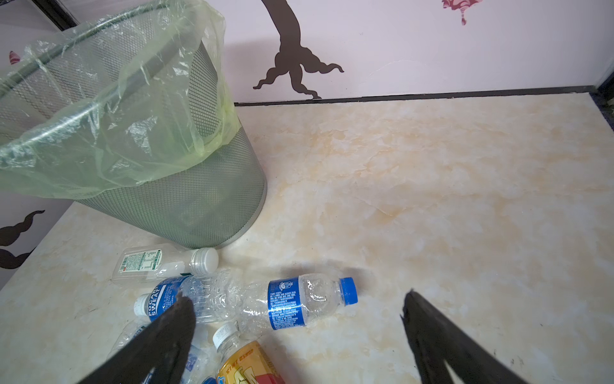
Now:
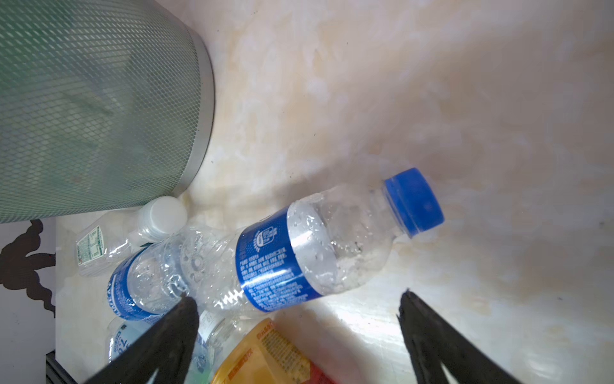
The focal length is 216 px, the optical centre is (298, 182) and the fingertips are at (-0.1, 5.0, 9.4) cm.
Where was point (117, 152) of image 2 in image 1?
[210, 215]
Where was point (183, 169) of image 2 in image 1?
[230, 237]
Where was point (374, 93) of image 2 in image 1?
[342, 242]
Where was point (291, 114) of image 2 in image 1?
[303, 234]
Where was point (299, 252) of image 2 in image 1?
[301, 295]
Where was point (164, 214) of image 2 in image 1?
[210, 259]
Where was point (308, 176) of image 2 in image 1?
[303, 267]
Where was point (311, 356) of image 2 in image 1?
[278, 371]
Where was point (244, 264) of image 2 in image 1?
[272, 294]
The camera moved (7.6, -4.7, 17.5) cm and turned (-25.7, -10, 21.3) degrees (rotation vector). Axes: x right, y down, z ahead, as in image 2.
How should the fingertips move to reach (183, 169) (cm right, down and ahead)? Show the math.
Match in image 1: (230, 237)
Lens distortion: small
Corrected for the turn = (230, 237) rotated by (25.7, 10, -21.3) degrees = (276, 153)
Parallax in x = 276 − 183 = 93 px
Pixels from centre = 276 − 298 = -22 px
Depth = (focal length × move right − pixels from centre × move ahead) ÷ parallax = (216 × 7.6 − (-22) × 17.5) ÷ 93 = (1641.6 − (-385)) ÷ 93 = 2026.6 ÷ 93 = 21.8 cm
Right of the camera = (x − centre x) × depth ÷ focal length = (183 − 298) × 21.8 ÷ 216 = -11.6 cm
Down from the camera = (y − centre y) × depth ÷ focal length = (169 − 182) × 21.8 ÷ 216 = -1.3 cm
Offset = (right, down, depth) − fingertips = (-11.6, -1.3, 21.8) − (-0.1, 5.0, 9.4) = (-11.5, -6.3, 12.4) cm
Between the fingers? no
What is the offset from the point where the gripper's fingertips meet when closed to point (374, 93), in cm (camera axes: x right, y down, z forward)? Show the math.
Match in image 1: (342, 242)
Lens distortion: small, but non-square pixels can throw off triangulation
Estimated depth ≈ 14.7 cm
Right of the camera ≈ 5.2 cm
Down from the camera ≈ -5.6 cm
Offset = (right, down, depth) − fingertips = (5.2, -5.6, 14.7) − (-0.1, 5.0, 9.4) = (5.3, -10.6, 5.3) cm
Between the fingers? no
